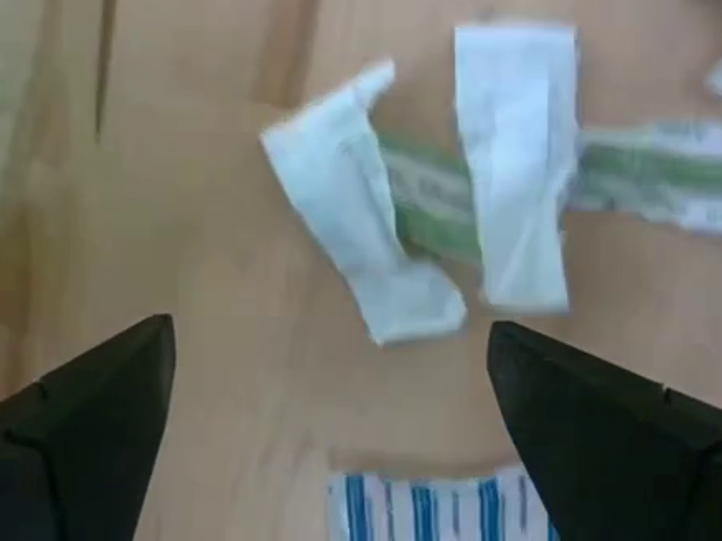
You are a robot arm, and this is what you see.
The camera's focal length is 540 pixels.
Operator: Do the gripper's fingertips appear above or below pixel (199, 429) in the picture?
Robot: Above.
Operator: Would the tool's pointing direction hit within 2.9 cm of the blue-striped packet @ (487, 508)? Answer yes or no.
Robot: No.
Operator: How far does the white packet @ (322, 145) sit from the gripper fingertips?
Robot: 4.1 cm.
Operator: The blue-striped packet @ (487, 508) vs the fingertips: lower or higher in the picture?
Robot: Lower.
